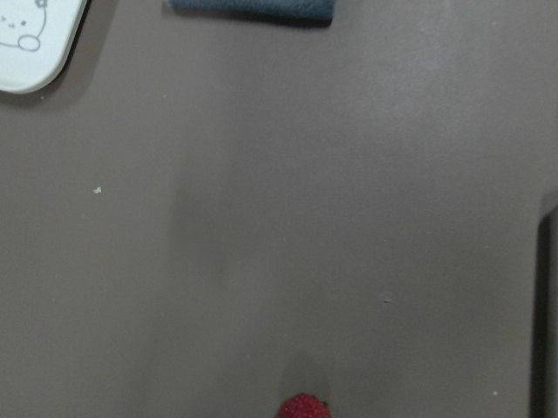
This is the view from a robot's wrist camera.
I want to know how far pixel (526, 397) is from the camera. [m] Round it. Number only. 0.22
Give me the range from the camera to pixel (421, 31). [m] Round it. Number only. 0.26
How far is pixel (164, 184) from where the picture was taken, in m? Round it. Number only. 0.26
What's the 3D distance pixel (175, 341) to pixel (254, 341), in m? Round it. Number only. 0.05
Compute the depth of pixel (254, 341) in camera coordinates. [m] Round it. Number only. 0.24
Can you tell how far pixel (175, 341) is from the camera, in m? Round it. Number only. 0.25
